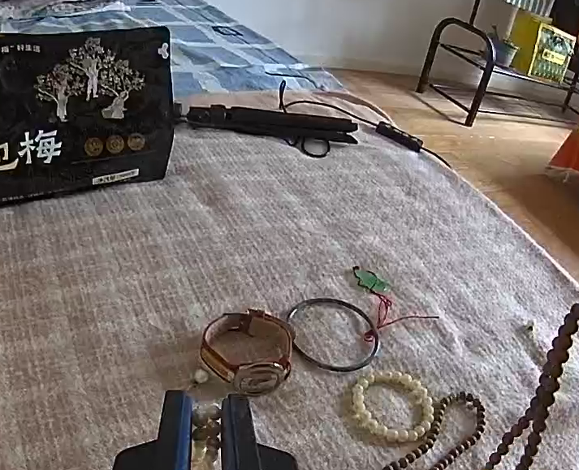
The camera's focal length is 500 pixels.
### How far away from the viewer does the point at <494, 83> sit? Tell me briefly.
It's 2.43 m away.

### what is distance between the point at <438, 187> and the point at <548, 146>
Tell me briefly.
About 1.84 m, straight-line.

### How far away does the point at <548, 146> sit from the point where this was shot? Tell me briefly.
About 2.08 m.

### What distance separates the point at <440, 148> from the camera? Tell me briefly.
Approximately 1.65 m.

